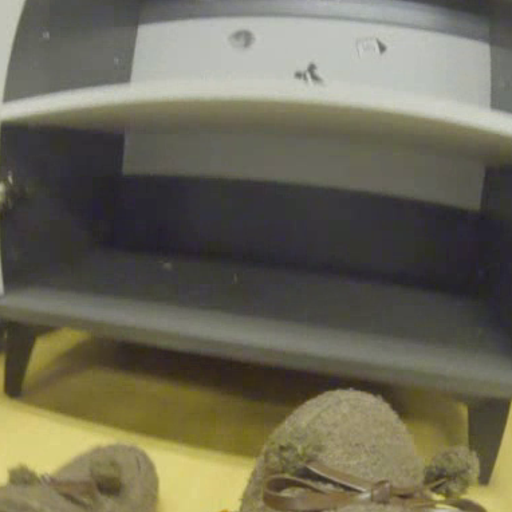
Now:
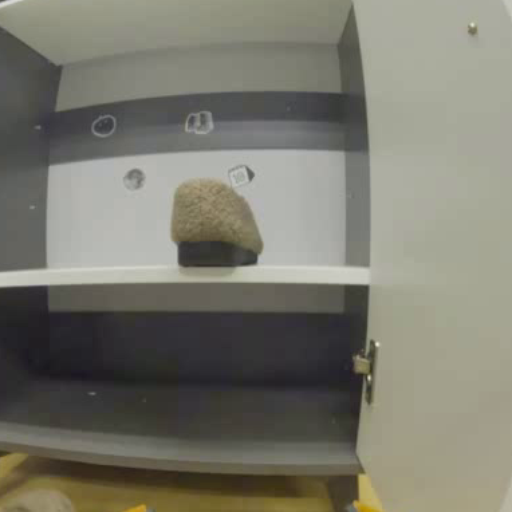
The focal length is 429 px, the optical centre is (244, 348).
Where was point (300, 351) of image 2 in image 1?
[428, 248]
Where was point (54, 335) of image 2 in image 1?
[124, 205]
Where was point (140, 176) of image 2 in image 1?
[248, 37]
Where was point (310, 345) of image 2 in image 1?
[439, 241]
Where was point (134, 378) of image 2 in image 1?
[219, 259]
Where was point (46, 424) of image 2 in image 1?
[108, 294]
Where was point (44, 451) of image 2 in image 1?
[103, 327]
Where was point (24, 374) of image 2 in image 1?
[84, 241]
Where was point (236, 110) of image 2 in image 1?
out of view
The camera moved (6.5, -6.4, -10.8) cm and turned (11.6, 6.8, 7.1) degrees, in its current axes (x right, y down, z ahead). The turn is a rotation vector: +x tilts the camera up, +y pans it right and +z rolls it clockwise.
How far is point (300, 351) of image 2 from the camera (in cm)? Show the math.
In image 1: (428, 248)
Lens distortion: too large to triangulate
Estimated depth ≈ 65.2 cm
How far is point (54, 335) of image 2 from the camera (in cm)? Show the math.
In image 1: (124, 205)
Lens distortion: too large to triangulate
Estimated depth ≈ 68.3 cm
